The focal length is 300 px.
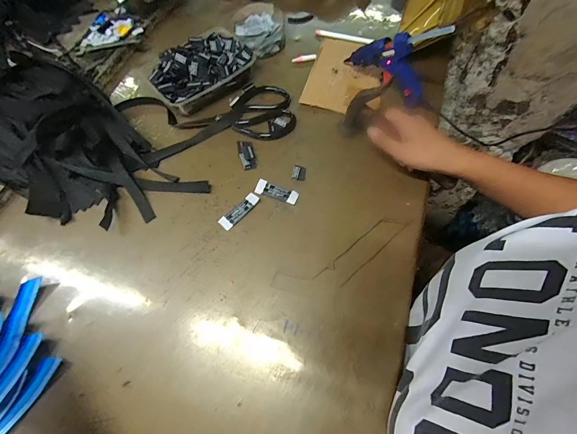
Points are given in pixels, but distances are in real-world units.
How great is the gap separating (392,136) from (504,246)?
208mm

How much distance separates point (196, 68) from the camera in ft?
1.591

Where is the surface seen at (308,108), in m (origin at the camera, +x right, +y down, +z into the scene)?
(0.033, -0.179, 0.489)

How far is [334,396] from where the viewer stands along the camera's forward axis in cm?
32.5

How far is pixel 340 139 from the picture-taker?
0.468 meters

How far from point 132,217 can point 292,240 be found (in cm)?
22.9

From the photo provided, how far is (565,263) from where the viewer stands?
0.639 ft

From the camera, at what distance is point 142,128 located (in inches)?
18.85

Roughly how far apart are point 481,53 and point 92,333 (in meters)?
0.704

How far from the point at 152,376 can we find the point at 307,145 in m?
0.369

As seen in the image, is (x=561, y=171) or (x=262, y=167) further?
(x=561, y=171)

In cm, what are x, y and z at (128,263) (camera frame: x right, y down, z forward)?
(-21.0, 6.1, 39.0)

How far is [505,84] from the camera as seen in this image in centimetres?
48.8

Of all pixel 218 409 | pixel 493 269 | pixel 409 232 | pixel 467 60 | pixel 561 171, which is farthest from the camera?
pixel 561 171

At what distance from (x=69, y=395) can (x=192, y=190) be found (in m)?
0.275

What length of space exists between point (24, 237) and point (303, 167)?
0.402 metres

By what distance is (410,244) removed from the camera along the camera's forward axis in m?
0.385

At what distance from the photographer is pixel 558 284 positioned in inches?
7.50

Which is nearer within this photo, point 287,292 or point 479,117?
point 287,292

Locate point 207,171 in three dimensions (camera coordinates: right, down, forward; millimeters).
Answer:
(-123, -68, 447)

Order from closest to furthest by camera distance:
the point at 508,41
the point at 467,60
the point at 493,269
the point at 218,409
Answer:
the point at 493,269 → the point at 218,409 → the point at 508,41 → the point at 467,60

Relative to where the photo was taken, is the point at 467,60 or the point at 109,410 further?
the point at 467,60

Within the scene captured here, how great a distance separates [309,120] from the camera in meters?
0.483
